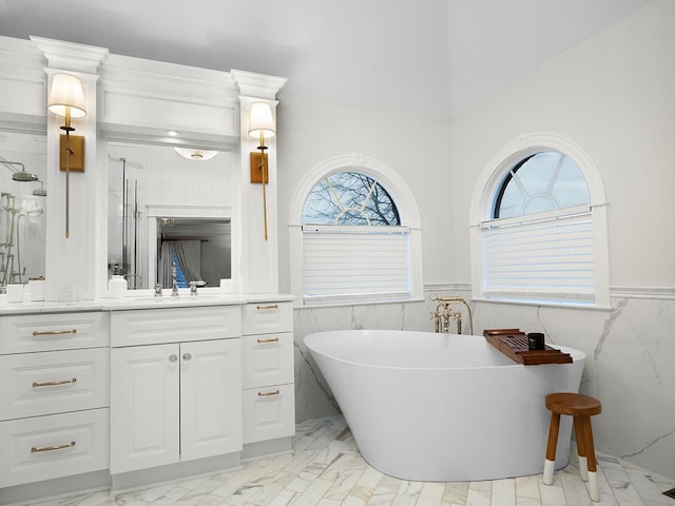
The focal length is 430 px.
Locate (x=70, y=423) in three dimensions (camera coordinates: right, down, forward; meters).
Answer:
(-1.30, 0.83, 2.10)

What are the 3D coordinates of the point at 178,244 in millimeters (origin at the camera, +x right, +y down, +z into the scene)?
(-1039, -59, 2824)

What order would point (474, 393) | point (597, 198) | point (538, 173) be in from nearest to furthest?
point (474, 393) → point (597, 198) → point (538, 173)

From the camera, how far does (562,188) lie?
2.89 meters

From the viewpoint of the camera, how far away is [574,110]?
8.85 feet

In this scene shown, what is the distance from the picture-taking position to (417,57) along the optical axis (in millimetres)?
3717

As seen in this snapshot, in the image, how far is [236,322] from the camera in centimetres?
242

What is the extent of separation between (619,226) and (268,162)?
2.16m

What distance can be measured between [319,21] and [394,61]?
713 millimetres

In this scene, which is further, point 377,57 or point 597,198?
point 377,57

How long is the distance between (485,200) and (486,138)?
1.60 ft

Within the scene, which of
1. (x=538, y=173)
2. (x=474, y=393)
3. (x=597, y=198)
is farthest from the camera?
(x=538, y=173)

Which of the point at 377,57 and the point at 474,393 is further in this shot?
the point at 377,57

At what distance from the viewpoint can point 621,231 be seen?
2.44 meters

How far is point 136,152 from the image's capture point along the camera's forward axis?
2.78 metres

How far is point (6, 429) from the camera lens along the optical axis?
2.01 metres

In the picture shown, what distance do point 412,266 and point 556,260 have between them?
112 cm

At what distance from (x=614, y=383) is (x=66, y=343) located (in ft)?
9.65

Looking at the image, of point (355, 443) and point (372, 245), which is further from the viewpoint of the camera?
point (372, 245)

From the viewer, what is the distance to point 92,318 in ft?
7.12

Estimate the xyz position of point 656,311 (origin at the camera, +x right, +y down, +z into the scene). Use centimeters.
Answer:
(167, 31, 226)

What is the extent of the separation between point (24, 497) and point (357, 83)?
3.34 m

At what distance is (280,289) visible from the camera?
3.17 metres
